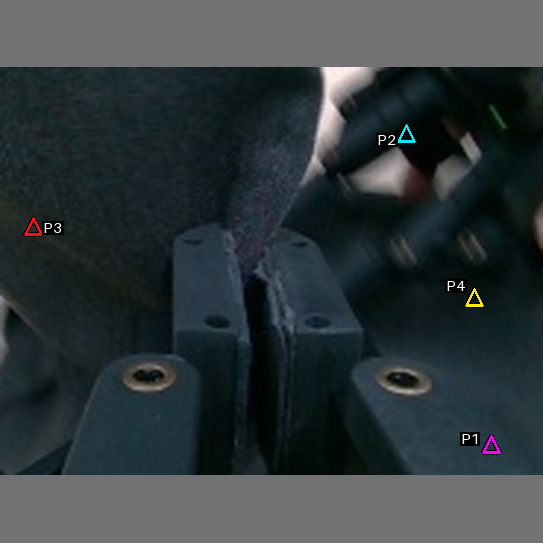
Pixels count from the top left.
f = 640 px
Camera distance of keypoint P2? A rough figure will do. About 24 cm.
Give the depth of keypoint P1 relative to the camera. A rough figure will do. About 7 cm.
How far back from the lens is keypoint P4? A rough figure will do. About 25 cm.
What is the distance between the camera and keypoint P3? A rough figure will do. About 14 cm.
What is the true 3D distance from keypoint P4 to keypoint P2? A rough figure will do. About 7 cm.
